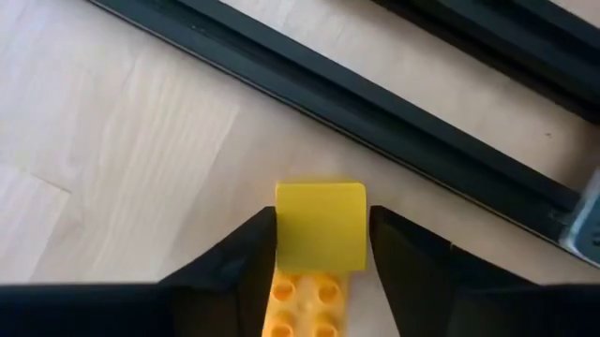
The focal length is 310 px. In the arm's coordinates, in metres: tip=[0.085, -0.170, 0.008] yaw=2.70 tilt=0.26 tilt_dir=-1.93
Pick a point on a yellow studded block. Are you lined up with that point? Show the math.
Yellow studded block: pixel (309, 295)
Going straight down, the gripper lands at: (330, 220)
Gap right in the picture ≈ -0.007 m
Gap up in the picture ≈ -0.027 m
Picture right, in the arm's axes = (cos(yaw), sin(yaw)) = (cos(2.70), sin(2.70)) = (-0.904, 0.427)
Picture up, in the arm's axes = (-sin(yaw), cos(yaw)) = (-0.427, -0.904)
Move = gap right · picture right + gap up · picture up = -0.007 · (-0.904, 0.427) + (-0.027) · (-0.427, -0.904) = (0.018, 0.021) m
Target = tip + move = (0.085, -0.170) + (0.018, 0.021) = (0.103, -0.149) m
Length of the move = √(0.018² + 0.021²) = 0.028 m
Lined up (within 0.02 m)? 0.028 ≥ 0.02, so no
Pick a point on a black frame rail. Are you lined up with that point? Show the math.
Black frame rail: pixel (199, 24)
Going straight down, the gripper lands at: (330, 220)
Gap right in the picture ≈ -0.048 m
Gap up in the picture ≈ 0.071 m
Picture right, in the arm's axes = (cos(yaw), sin(yaw)) = (cos(2.70), sin(2.70)) = (-0.904, 0.427)
Picture up, in the arm's axes = (-sin(yaw), cos(yaw)) = (-0.427, -0.904)
Move = gap right · picture right + gap up · picture up = -0.048 · (-0.904, 0.427) + 0.071 · (-0.427, -0.904) = (0.013, -0.085) m
Target = tip + move = (0.085, -0.170) + (0.013, -0.085) = (0.098, -0.255) m
Length of the move = √(0.013² + (-0.085)²) = 0.086 m
Lined up (within 0.02 m)? 0.086 ≥ 0.02, so no
